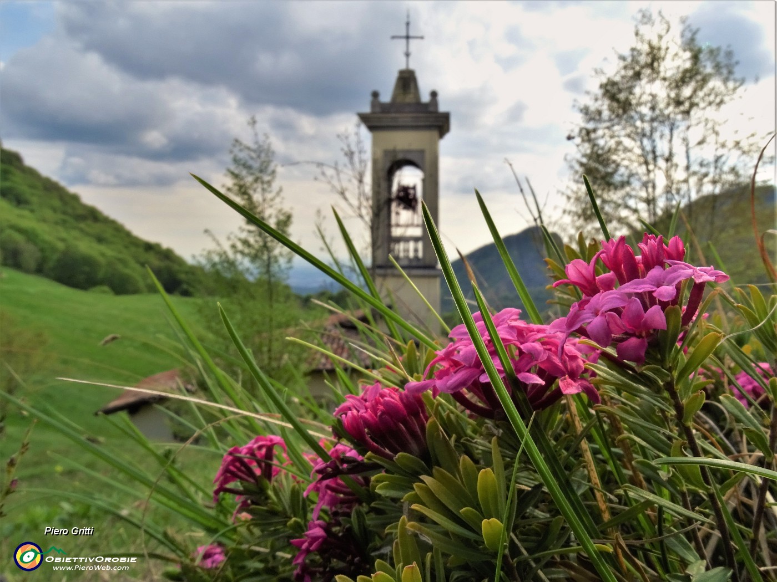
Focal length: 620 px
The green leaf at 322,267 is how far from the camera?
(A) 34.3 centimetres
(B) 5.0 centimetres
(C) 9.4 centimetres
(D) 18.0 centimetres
D
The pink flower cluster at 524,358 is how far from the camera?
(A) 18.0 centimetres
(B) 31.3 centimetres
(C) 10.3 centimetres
A
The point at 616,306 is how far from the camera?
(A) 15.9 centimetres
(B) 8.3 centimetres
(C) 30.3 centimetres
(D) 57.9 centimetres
A
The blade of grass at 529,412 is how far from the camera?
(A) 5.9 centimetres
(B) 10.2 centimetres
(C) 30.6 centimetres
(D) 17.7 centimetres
D
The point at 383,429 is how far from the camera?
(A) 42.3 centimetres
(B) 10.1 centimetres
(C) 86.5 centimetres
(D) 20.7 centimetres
D
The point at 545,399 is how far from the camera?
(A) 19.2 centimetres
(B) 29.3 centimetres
A
